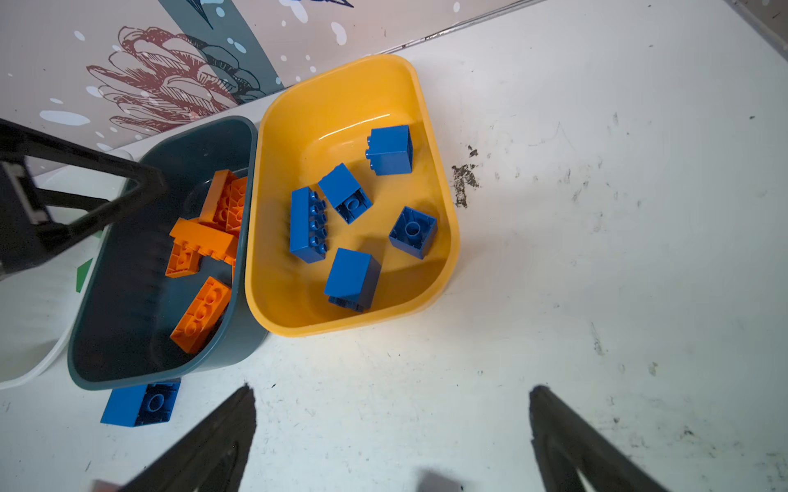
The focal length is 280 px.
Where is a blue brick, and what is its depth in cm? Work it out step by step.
Pixel: (308, 217)
Edge pixels: (308, 187), (308, 263)
Apparent size = 263 - 187 = 76 px
Physical size ~ 7.0 cm
Depth = focal length * physical size / apparent size = 280 * 7.0 / 76 = 25.8 cm
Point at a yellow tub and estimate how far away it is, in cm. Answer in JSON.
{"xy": [318, 124], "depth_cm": 32.0}
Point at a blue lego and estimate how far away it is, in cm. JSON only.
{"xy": [351, 284], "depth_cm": 22.1}
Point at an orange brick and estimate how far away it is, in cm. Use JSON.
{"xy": [209, 304], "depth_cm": 27.4}
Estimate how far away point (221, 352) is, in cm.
20.6
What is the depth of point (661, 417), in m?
0.171
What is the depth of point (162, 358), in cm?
27.3
